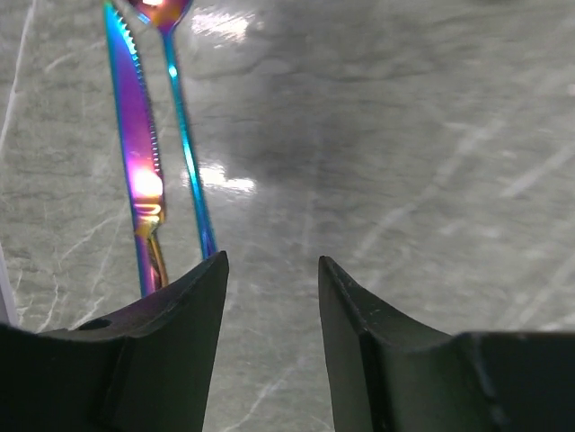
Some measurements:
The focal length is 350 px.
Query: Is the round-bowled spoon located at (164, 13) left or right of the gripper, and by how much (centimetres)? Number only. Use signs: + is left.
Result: 5.4
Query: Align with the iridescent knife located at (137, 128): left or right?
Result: left
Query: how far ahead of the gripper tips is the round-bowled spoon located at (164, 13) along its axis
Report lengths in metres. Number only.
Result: 0.099
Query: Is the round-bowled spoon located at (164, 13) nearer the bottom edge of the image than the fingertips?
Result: no
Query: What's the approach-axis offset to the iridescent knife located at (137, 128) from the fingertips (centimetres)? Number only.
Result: 7.7
